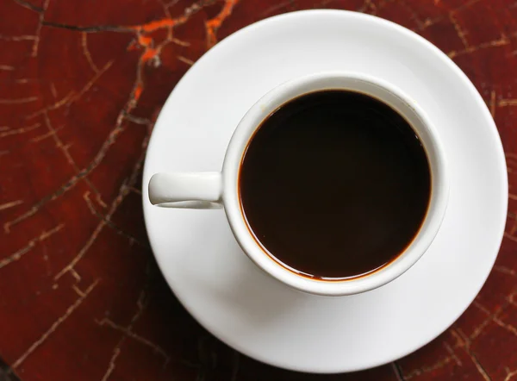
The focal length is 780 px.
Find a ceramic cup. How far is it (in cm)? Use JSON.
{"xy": [229, 186], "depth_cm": 29.2}
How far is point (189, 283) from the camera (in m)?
0.33
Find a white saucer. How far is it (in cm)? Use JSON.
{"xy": [280, 305], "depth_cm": 33.3}
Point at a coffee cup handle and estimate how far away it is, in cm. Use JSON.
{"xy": [186, 190], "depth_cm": 27.9}
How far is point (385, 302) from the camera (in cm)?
33.1
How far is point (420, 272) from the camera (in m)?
0.33
